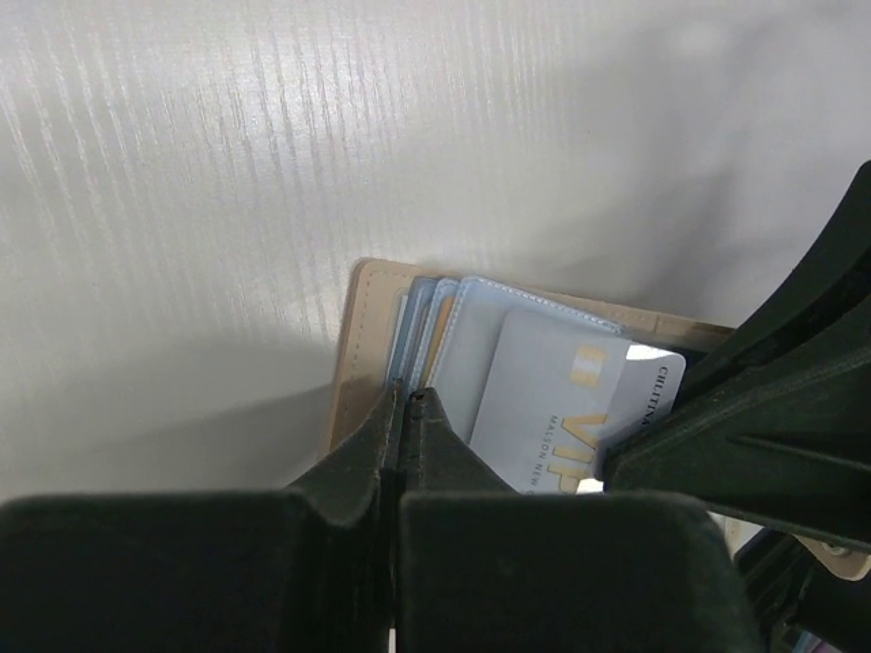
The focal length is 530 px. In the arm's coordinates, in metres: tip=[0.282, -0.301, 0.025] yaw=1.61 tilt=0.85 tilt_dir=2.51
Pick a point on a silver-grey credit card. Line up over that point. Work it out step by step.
Silver-grey credit card: at (569, 388)
Where the gripper would land: (395, 388)
Gap right in the picture ≈ 0.035 m
Gap up in the picture ≈ 0.003 m
Picture right, in the arm's axes = (cos(yaw), sin(yaw)) = (cos(1.61), sin(1.61)) = (-0.039, 0.999)
Picture up, in the arm's axes = (-sin(yaw), cos(yaw)) = (-0.999, -0.039)
Move = gap right × picture right + gap up × picture up = 0.035 × (-0.039, 0.999) + 0.003 × (-0.999, -0.039) = (-0.004, 0.035) m
Target = tip + move = (0.282, -0.301) + (-0.004, 0.035) = (0.278, -0.266) m
Length of the move = √((-0.004)² + 0.035²) = 0.035 m
Already lined up (within 0.02 m)? 0.035 ≥ 0.02, so no
